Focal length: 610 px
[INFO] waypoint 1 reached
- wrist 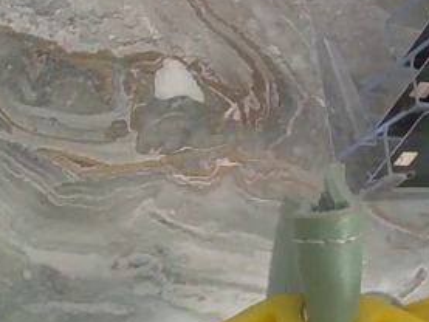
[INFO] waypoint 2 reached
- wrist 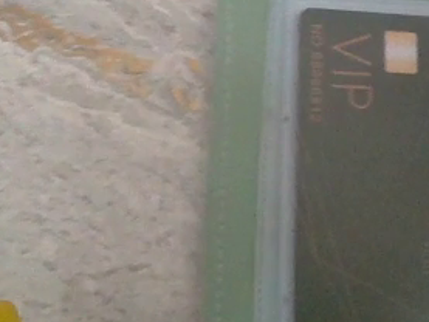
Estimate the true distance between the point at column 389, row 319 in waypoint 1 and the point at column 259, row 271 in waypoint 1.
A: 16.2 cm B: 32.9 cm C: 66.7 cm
A
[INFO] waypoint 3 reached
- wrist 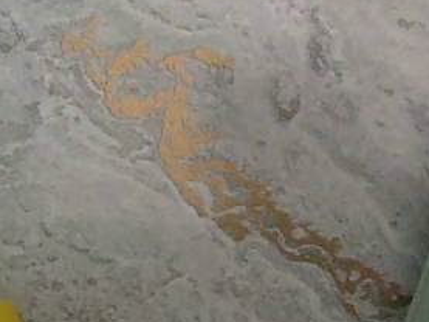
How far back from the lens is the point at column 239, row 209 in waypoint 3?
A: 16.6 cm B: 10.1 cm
B
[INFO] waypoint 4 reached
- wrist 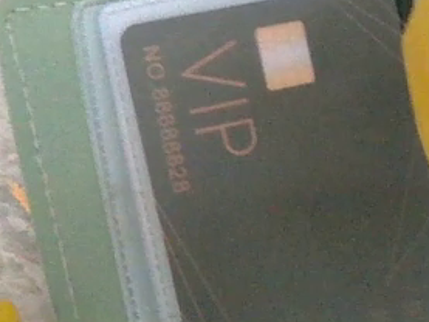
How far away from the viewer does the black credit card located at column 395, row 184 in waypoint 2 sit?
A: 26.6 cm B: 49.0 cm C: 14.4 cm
C
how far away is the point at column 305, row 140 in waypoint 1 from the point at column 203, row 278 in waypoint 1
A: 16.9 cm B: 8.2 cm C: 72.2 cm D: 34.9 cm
B
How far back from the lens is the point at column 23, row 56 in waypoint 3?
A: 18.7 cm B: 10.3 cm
B
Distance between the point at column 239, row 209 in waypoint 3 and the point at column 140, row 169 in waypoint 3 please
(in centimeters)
1.7 cm
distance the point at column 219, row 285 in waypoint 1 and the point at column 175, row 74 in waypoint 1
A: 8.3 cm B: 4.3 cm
A
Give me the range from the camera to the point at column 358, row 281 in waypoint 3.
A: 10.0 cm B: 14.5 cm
A
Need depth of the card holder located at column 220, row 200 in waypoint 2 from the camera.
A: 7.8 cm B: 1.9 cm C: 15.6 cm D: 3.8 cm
C
